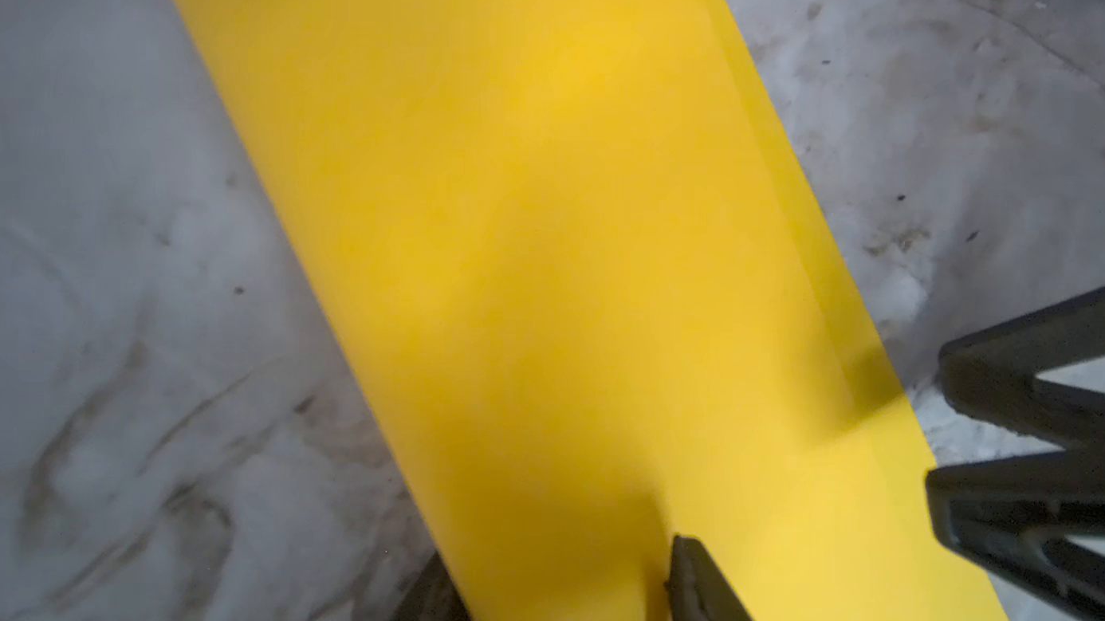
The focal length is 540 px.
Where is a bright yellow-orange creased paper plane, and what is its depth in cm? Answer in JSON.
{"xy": [497, 100], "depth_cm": 9.3}
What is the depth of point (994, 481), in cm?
8.2
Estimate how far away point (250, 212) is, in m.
0.089
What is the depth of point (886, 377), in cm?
11.4
